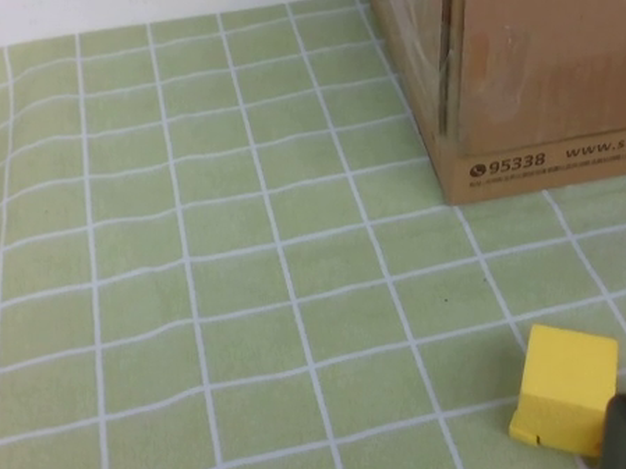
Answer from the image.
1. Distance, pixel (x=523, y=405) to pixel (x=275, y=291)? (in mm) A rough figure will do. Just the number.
146
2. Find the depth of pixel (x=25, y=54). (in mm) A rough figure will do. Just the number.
614
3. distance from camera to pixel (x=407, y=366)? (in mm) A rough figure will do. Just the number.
403
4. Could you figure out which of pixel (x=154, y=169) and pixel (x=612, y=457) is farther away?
pixel (x=154, y=169)
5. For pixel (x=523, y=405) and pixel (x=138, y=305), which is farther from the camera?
pixel (x=138, y=305)
